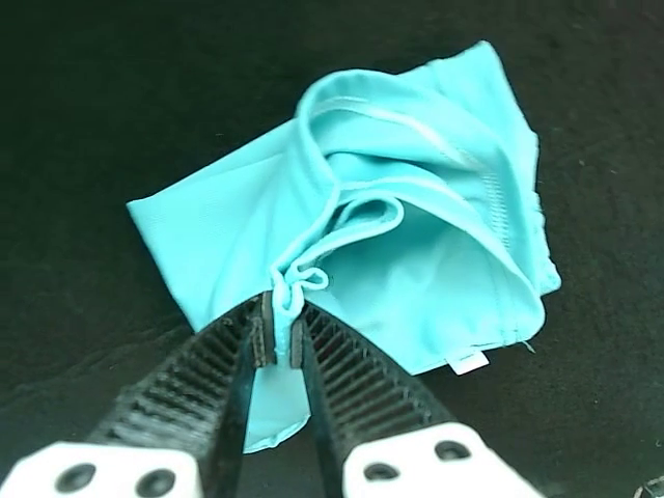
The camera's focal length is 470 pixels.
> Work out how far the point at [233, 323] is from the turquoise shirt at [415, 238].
8.6cm
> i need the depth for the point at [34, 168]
21.6cm
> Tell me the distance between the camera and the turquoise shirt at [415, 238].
18.0cm
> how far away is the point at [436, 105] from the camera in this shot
18.3cm
